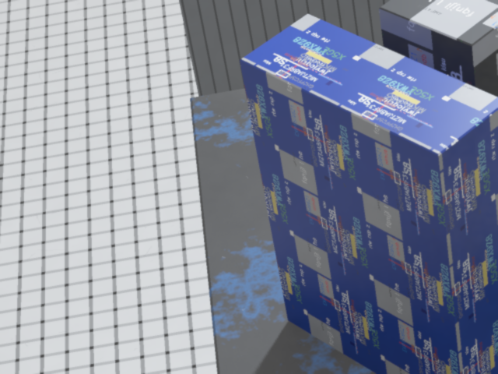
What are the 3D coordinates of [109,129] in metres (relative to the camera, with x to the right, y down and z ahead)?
(-0.222, -0.091, 2.739)

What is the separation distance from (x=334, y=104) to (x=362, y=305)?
0.15m

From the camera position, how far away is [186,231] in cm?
251.6

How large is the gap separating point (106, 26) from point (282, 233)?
6.428ft

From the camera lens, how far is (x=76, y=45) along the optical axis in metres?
2.94

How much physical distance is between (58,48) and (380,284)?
6.571 ft

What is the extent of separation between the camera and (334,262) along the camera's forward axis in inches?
40.48

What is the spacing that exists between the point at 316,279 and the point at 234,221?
0.510 ft

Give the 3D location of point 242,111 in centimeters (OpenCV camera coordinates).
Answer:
(-0.5, -5.7, 129.6)

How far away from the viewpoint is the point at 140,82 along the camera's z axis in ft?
9.27

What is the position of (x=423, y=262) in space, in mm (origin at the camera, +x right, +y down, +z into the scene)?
(97, 42, 955)

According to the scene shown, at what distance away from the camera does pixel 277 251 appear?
107.2 centimetres

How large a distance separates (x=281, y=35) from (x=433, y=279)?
167 millimetres

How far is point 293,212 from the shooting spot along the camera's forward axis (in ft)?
3.38

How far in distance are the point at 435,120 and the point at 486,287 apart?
0.12m

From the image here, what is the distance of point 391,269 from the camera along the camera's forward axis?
98.5cm

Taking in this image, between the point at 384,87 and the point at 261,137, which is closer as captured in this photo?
the point at 384,87

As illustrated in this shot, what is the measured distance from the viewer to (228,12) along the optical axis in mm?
1633

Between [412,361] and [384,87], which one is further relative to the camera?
[412,361]

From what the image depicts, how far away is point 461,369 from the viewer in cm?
98.9
